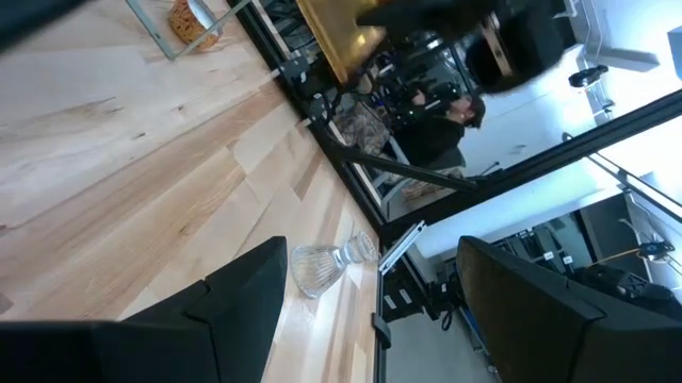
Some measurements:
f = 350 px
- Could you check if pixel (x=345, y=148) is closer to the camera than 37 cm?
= no
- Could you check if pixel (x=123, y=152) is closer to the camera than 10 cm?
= no
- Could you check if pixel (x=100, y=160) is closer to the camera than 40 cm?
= yes
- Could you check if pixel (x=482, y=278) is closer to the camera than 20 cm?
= yes
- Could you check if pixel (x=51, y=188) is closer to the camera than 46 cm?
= yes
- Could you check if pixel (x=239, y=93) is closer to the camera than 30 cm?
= no
